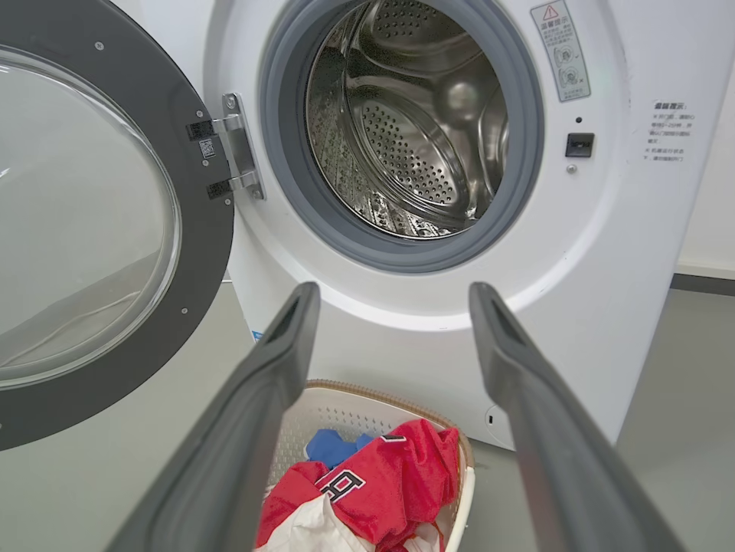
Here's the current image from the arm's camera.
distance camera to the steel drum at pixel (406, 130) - 78.6 cm
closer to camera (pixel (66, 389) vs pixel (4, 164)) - Pixel (4, 164)
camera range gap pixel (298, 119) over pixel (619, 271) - 15.8 cm
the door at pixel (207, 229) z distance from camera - 51.9 cm
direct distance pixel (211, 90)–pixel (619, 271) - 52.9 cm
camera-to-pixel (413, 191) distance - 84.3 cm
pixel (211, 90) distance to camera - 50.0 cm
